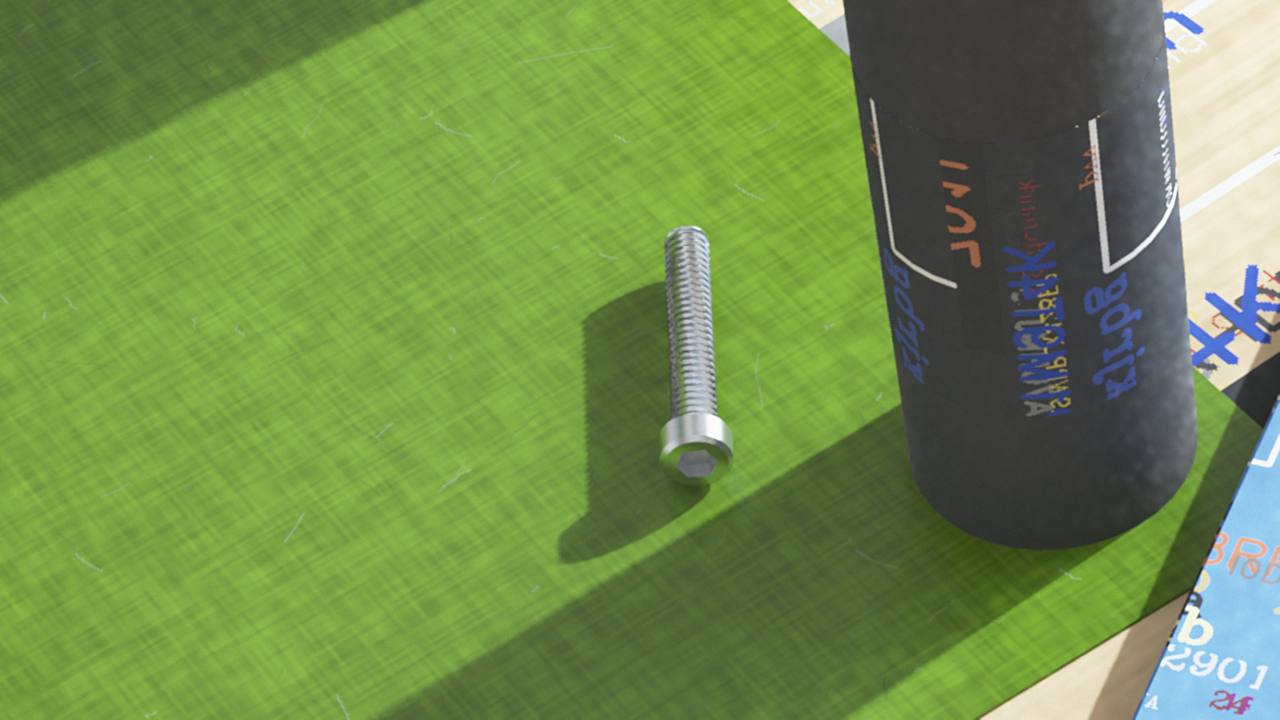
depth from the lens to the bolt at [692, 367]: 99.3 cm
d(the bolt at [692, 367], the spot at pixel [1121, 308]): 11.3 cm
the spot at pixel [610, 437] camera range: 99.9 cm
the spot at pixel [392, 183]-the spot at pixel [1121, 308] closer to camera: the spot at pixel [1121, 308]
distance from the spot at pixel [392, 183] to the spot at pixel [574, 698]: 16.2 cm
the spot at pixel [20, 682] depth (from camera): 97.5 cm
